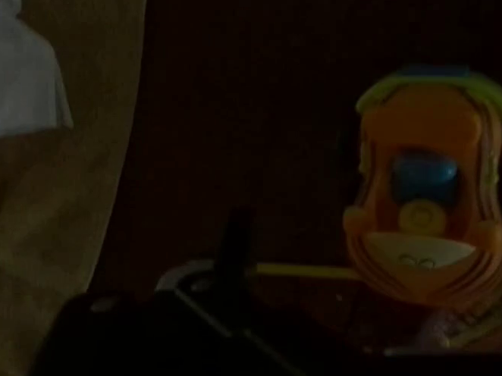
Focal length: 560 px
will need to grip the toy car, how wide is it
Approximately 5.9cm.
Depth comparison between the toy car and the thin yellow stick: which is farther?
The thin yellow stick.
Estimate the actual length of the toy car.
Approximately 10.6cm.
